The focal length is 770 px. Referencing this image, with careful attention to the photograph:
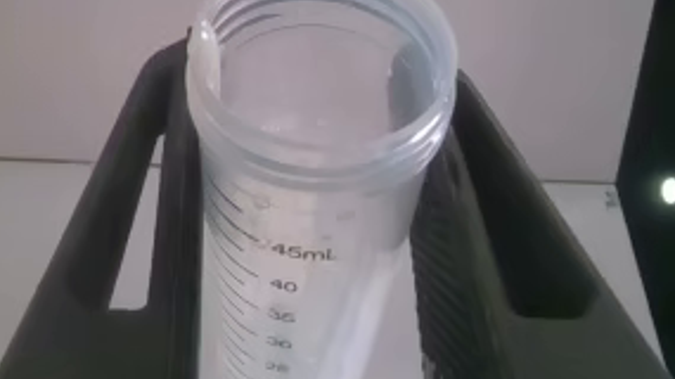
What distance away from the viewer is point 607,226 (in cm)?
138.3

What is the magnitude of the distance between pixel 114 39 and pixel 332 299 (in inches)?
40.96

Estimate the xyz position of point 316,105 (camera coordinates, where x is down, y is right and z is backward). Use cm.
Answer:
(-1.4, -0.4, -12.6)

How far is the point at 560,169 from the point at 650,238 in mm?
2915

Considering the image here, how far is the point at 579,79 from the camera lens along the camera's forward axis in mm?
1311

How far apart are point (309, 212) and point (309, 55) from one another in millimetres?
29

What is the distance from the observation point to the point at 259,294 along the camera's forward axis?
12.4 centimetres

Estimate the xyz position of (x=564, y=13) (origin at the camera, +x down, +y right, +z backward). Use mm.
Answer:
(-283, 358, -1254)

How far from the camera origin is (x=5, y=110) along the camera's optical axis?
108.3 cm

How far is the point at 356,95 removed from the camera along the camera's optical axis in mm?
125

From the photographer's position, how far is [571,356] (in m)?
0.079

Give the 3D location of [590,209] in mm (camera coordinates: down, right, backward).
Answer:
(30, 425, -1385)

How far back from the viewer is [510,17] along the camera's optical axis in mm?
1233

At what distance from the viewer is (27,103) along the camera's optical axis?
108.6 centimetres

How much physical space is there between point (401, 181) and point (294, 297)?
2.9 centimetres

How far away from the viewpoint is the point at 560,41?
127.3 centimetres
